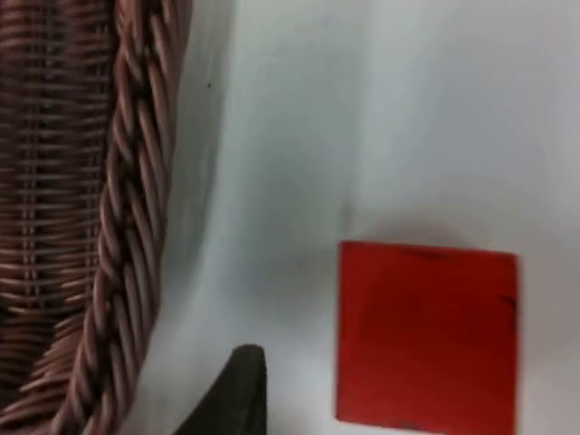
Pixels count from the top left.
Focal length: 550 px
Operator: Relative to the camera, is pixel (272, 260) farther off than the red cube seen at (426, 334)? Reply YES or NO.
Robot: YES
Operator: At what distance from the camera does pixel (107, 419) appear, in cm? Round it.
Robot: Looks like 14 centimetres.
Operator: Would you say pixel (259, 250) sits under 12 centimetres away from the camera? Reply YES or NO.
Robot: NO
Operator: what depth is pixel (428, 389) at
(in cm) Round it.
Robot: The camera is 15 centimetres from pixel (428, 389).
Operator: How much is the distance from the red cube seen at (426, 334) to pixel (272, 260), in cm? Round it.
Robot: Estimated: 7 centimetres.
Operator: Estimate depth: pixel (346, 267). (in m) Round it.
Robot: Around 0.15 metres.
